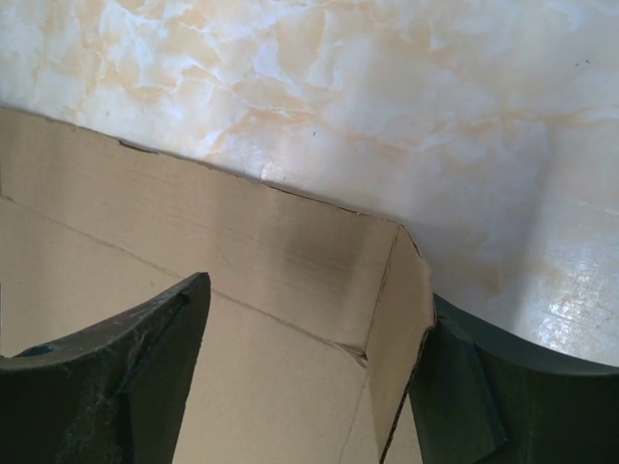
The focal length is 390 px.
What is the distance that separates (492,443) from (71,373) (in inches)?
2.91

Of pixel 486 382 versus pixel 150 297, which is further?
pixel 150 297

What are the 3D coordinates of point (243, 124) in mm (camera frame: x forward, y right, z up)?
(172, -29, 47)

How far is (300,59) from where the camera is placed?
156mm

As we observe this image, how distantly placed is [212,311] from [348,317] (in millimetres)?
71

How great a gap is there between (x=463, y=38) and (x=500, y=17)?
0.041 feet

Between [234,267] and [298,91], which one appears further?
[234,267]

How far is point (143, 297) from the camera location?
213 millimetres

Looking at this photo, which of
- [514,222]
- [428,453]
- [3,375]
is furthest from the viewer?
[514,222]

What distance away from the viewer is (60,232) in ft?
0.762

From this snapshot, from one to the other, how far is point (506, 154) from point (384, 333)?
77mm

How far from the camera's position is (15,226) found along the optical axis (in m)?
0.249

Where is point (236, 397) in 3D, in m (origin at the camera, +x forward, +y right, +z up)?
(0.196, -0.037, -0.084)

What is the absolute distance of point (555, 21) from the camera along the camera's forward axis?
121mm

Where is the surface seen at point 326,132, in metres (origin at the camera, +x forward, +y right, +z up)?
(0.157, 0.007, 0.040)

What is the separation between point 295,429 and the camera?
18.4 cm

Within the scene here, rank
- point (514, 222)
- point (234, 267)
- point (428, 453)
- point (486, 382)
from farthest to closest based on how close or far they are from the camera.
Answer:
1. point (234, 267)
2. point (514, 222)
3. point (428, 453)
4. point (486, 382)

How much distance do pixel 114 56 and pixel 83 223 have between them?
0.308 feet

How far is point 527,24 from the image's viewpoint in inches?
4.90

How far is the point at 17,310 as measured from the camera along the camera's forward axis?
261 mm

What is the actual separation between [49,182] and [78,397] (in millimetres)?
213

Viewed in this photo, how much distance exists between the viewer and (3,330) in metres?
0.270
